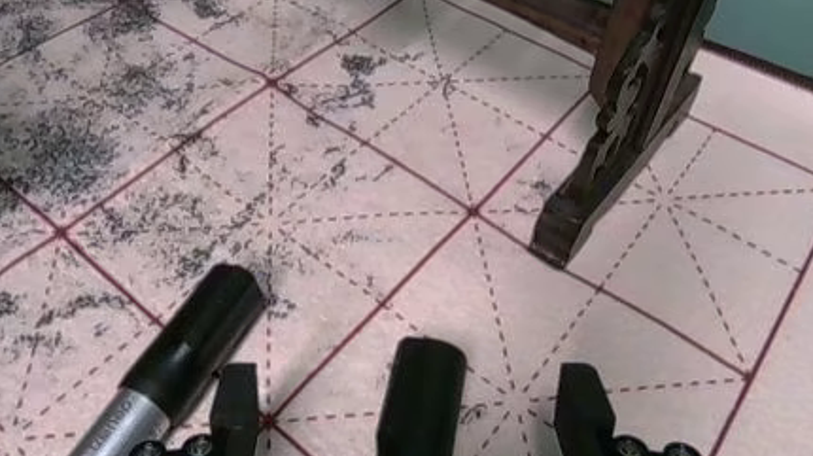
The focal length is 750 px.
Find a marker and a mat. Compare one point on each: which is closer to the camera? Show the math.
Marker: pixel (407, 455), depth ≈ 18.4 cm
Mat: pixel (721, 267), depth ≈ 24.6 cm
Comparison: 18.4 < 24.6
Closer: marker
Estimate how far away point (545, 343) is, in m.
0.226
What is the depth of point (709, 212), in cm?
26.4
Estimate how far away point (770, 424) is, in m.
0.209
